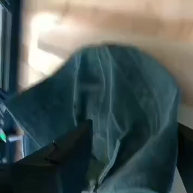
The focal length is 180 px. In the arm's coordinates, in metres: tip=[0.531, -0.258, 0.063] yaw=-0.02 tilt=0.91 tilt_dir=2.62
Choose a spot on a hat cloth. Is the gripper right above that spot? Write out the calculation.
Hat cloth: pixel (125, 113)
Where the gripper would land: (178, 123)
Gap right in the picture ≈ -0.038 m
Gap up in the picture ≈ 0.008 m
Picture right, in the arm's axes = (cos(yaw), sin(yaw)) = (cos(-0.02), sin(-0.02)) = (1.000, -0.020)
Picture up, in the arm's axes = (-sin(yaw), cos(yaw)) = (0.020, 1.000)
Move = gap right × picture right + gap up × picture up = -0.038 × (1.000, -0.020) + 0.008 × (0.020, 1.000) = (-0.038, 0.009) m
Target = tip + move = (0.531, -0.258) + (-0.038, 0.009) = (0.493, -0.249) m
Distance to move = √((-0.038)² + 0.009²) = 0.039 m
Lined up (within 0.02 m)? 0.039 ≥ 0.02, so no
